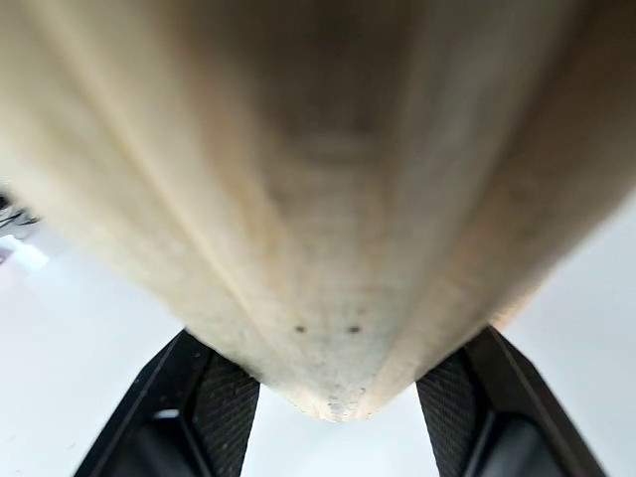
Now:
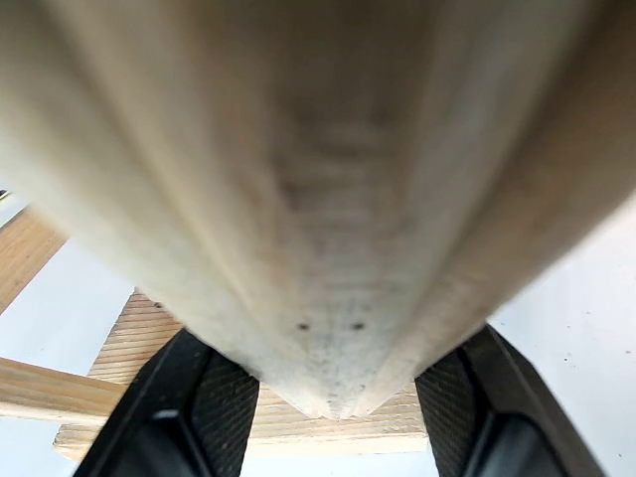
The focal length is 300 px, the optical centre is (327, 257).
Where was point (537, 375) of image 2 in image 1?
on the gripper
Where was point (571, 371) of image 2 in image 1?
out of view
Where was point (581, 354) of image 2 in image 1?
out of view
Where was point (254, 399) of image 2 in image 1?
on the gripper
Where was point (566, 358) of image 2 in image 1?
out of view
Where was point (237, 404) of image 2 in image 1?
on the gripper
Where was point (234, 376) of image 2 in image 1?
on the gripper
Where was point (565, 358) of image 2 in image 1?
out of view
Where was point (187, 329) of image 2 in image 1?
on the gripper
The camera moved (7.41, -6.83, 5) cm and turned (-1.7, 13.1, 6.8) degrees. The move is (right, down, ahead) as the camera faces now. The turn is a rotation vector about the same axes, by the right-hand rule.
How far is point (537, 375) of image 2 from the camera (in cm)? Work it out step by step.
Match in image 1: it moves with the camera, so can't triangulate
Depth ≈ 5.8 cm
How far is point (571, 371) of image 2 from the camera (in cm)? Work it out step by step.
Match in image 1: out of view, so can't triangulate
Depth ≈ 18.9 cm
